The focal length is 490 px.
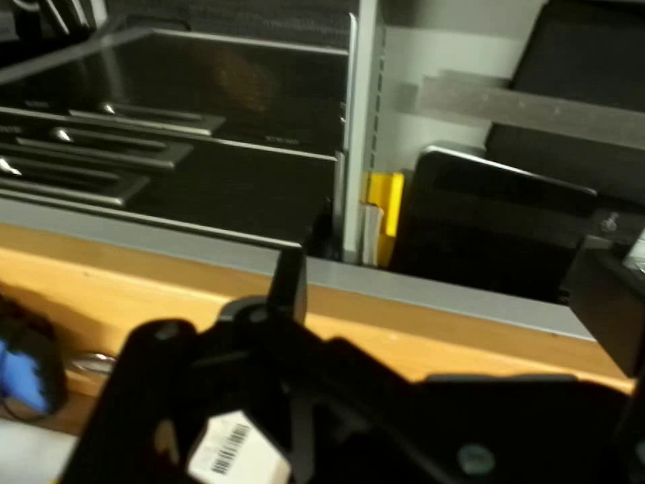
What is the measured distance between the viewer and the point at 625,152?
1.243 ft

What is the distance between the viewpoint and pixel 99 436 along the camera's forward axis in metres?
0.080

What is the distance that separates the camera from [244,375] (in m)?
0.115

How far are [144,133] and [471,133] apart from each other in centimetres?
46.3

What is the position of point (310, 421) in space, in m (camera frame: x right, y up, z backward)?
(-0.002, -0.036, -0.099)

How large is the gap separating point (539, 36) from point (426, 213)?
0.174 m

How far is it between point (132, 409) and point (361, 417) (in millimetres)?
39

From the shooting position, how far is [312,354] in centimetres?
9.3

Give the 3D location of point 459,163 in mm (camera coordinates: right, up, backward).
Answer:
(121, 70, -428)

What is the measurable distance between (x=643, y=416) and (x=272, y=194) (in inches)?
19.54

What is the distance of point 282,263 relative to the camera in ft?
0.475

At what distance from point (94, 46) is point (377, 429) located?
1.210 metres

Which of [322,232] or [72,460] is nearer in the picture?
[72,460]

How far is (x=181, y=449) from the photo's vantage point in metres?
0.092

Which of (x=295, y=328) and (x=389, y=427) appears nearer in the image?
(x=389, y=427)

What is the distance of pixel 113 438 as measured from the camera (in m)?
0.080

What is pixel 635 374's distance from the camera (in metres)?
0.118

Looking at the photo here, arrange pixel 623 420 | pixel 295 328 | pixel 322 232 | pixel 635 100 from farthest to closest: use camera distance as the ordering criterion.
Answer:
pixel 322 232
pixel 635 100
pixel 295 328
pixel 623 420

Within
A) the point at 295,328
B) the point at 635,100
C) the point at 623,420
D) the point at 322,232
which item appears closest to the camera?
the point at 623,420

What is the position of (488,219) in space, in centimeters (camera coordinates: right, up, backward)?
(15.3, 2.1, -44.6)

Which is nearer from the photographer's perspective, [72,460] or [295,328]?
[72,460]

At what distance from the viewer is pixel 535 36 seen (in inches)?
13.93

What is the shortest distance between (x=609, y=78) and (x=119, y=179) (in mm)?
497
